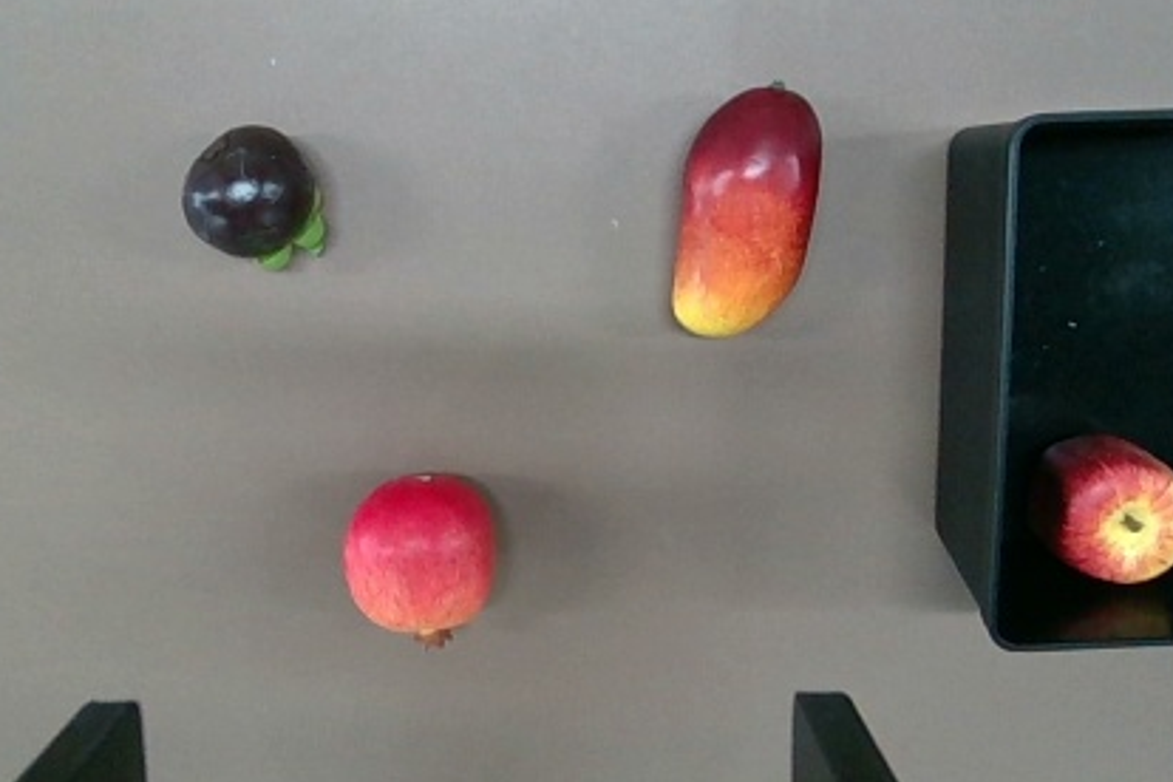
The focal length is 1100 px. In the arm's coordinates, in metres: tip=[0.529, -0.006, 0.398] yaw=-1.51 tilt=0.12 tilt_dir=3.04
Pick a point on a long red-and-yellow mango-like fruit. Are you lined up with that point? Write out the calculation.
Long red-and-yellow mango-like fruit: pixel (752, 160)
Going straight down, the gripper lands at: (539, 268)
Gap right in the picture ≈ 0.098 m
Gap up in the picture ≈ 0.057 m
Picture right, in the arm's axes = (cos(yaw), sin(yaw)) = (cos(-1.51), sin(-1.51)) = (0.061, -0.998)
Picture up, in the arm's axes = (-sin(yaw), cos(yaw)) = (0.998, 0.061)
Move = gap right × picture right + gap up × picture up = 0.098 × (0.061, -0.998) + 0.057 × (0.998, 0.061) = (0.063, -0.094) m
Goal = tip + move = (0.529, -0.006) + (0.063, -0.094) = (0.592, -0.100) m
Distance to move = √(0.063² + (-0.094)²) = 0.113 m
Lined up (within 0.02 m)? 0.113 ≥ 0.02, so no
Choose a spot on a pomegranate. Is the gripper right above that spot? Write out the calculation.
Pomegranate: pixel (417, 536)
Going straight down, the gripper lands at: (539, 268)
Gap right in the picture ≈ -0.058 m
Gap up in the picture ≈ -0.118 m
Picture right, in the arm's axes = (cos(yaw), sin(yaw)) = (cos(-1.51), sin(-1.51)) = (0.061, -0.998)
Picture up, in the arm's axes = (-sin(yaw), cos(yaw)) = (0.998, 0.061)
Move = gap right × picture right + gap up × picture up = -0.058 × (0.061, -0.998) + (-0.118) × (0.998, 0.061) = (-0.121, 0.051) m
Goal = tip + move = (0.529, -0.006) + (-0.121, 0.051) = (0.408, 0.045) m
Distance to move = √((-0.121)² + 0.051²) = 0.131 m
Lined up (within 0.02 m)? 0.131 ≥ 0.02, so no
